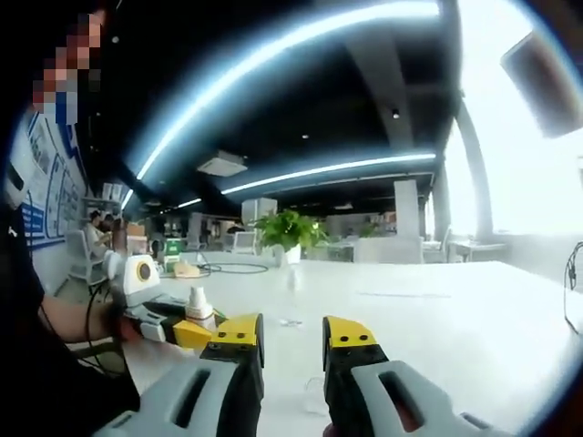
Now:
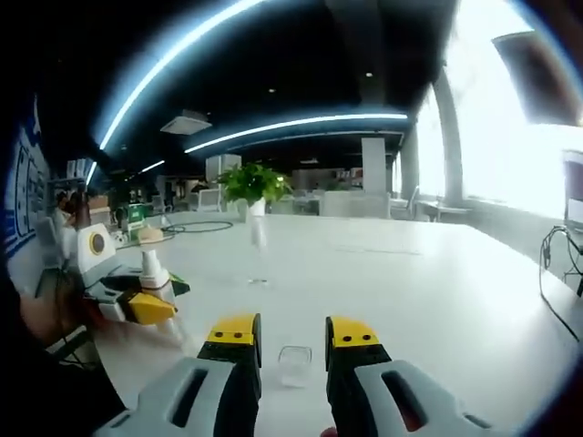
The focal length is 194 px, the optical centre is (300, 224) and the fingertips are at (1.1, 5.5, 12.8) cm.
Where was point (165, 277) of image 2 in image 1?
[209, 310]
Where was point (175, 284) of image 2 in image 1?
[217, 317]
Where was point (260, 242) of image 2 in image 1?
[295, 287]
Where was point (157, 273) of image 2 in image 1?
[202, 306]
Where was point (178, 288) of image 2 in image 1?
[219, 321]
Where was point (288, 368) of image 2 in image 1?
[313, 396]
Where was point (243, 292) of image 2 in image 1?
[278, 332]
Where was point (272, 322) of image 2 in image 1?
[302, 358]
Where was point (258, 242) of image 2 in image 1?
[293, 287]
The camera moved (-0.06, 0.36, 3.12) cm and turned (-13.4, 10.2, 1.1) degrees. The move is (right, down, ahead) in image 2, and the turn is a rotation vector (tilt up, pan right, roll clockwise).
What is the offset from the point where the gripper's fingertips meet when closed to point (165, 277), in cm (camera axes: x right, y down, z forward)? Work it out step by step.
In image 1: (209, 310)
Lens distortion: too large to triangulate
Estimated depth ≈ 15.2 cm
Right of the camera ≈ -13.4 cm
Down from the camera ≈ 5.2 cm
Offset = (right, down, depth) - fingertips = (-13.4, 5.2, 15.2) - (1.1, 5.5, 12.8) = (-14.5, -0.3, 2.4) cm
Would closing now pinch that exact spot? no
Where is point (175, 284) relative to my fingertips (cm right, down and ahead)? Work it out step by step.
In image 1: (217, 317)
Lens distortion: too large to triangulate
Estimated depth ≈ 17.1 cm
Right of the camera ≈ -13.6 cm
Down from the camera ≈ 6.5 cm
Offset = (right, down, depth) - fingertips = (-13.6, 6.5, 17.1) - (1.1, 5.5, 12.8) = (-14.7, 1.0, 4.3) cm
Would closing now pinch that exact spot? no
